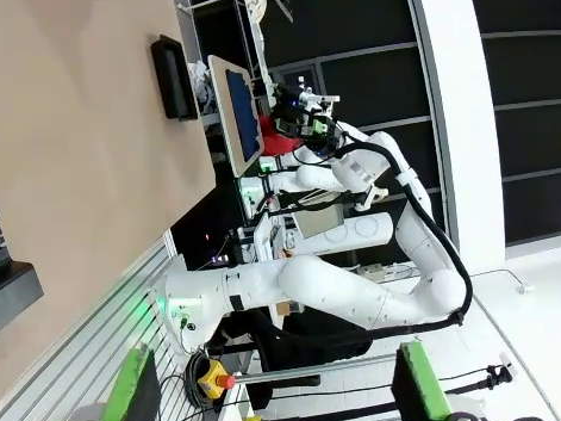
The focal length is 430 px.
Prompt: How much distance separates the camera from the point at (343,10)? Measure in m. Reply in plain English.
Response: Roughly 4.48 meters from the viewpoint.

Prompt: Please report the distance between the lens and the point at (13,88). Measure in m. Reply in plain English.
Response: 0.38 meters from the camera.

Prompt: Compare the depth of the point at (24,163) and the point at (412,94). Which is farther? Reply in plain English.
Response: Probably the point at (412,94).

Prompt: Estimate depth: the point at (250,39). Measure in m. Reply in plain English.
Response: I'd say 4.43 meters.

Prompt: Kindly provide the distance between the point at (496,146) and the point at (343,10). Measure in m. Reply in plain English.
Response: Somewhere around 2.31 meters.

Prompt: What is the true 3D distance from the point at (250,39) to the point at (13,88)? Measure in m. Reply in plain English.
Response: Roughly 4.40 meters in a straight line.

